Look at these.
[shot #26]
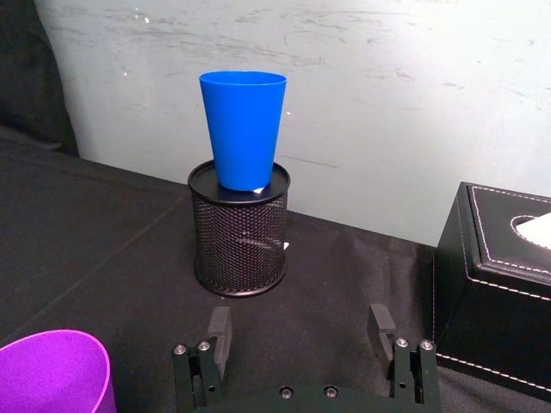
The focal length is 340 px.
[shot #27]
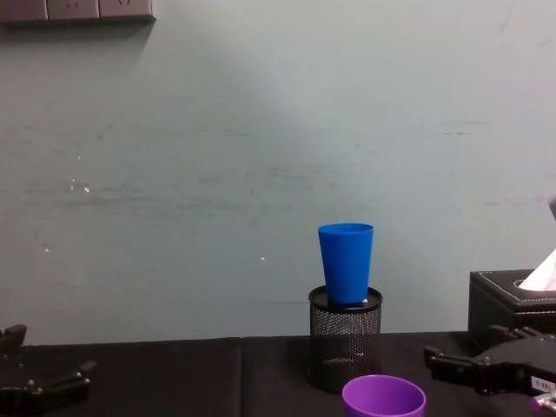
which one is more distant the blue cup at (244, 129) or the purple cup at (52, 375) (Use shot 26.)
the blue cup

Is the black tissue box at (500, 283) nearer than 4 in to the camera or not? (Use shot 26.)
no

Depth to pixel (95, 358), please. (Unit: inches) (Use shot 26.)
6 in

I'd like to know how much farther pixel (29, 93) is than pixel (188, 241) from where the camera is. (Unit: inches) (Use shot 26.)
12 in

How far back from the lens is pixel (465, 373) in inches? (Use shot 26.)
10 in

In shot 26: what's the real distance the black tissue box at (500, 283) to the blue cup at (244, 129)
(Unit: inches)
7 in

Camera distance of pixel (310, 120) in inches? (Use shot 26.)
25 in

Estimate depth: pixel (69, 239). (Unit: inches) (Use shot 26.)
14 in

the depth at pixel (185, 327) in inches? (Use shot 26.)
11 in

